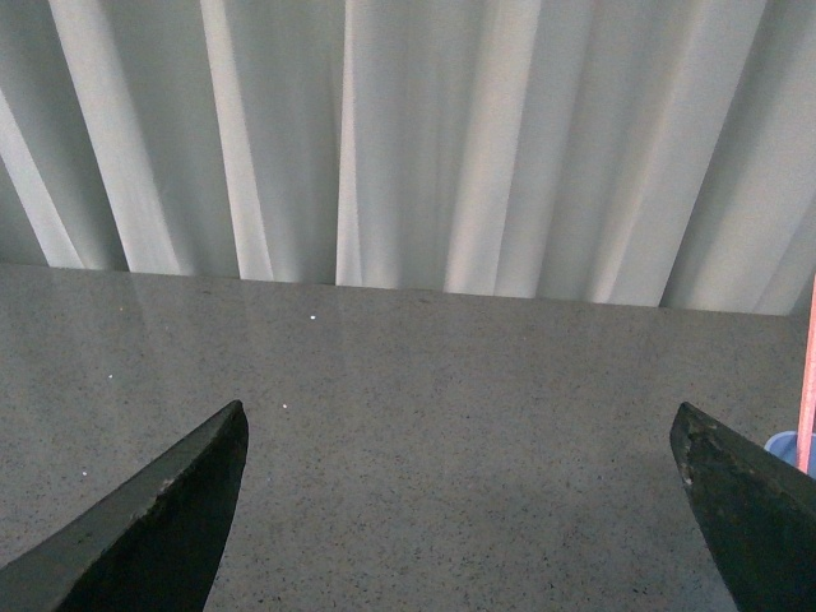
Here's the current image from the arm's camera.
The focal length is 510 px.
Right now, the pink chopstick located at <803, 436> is 337 millimetres from the gripper tips.
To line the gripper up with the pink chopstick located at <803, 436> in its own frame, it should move 246 millimetres right and 161 millimetres down.
